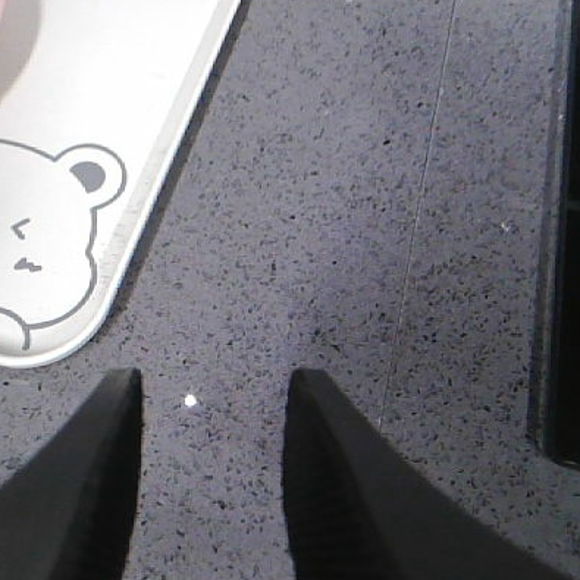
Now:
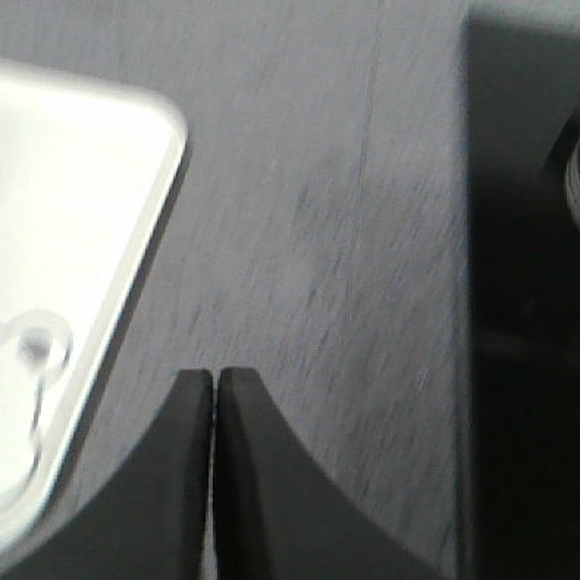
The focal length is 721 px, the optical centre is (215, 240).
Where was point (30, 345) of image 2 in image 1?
[83, 172]
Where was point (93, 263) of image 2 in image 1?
[150, 90]
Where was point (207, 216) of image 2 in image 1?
[276, 46]
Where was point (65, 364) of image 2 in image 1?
[120, 194]
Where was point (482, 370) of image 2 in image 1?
[574, 223]
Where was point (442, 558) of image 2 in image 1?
[516, 411]
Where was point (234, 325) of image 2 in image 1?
[301, 163]
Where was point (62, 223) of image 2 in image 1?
[117, 46]
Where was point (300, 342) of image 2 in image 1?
[373, 185]
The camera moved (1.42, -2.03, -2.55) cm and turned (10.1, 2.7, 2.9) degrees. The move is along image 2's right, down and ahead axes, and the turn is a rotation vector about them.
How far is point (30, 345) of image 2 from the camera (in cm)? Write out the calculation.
Same point in image 1: (83, 172)
Lens distortion: small
Corrected for the turn = (83, 172) rotated by (-10.1, -2.7, -2.9) degrees = (47, 307)
Shift in y = 307 − 345 = -38 px
Pixels from centre = 307 − 240 = 67 px
Depth = (focal length × move down − pixels from centre × move ahead) / shift = (721 × (-2.03) − 67 × (-2.55)) / (-38) = (-1463.63 − (-170.85)) / (-38) = -1292.78 / (-38) = 34.0 cm
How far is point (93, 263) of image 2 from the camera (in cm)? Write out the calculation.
Same point in image 1: (150, 90)
Lens distortion: small
Corrected for the turn = (150, 90) rotated by (-10.1, -2.7, -2.9) degrees = (113, 223)
Shift in y = 223 − 263 = -40 px
Pixels from centre = 223 − 240 = -17 px
Depth = (focal length × move down − pixels from centre × move ahead) / shift = (721 × (-2.03) − (-17) × (-2.55)) / (-40) = (-1463.63 − 43.35) / (-40) = -1506.98 / (-40) = 37.7 cm
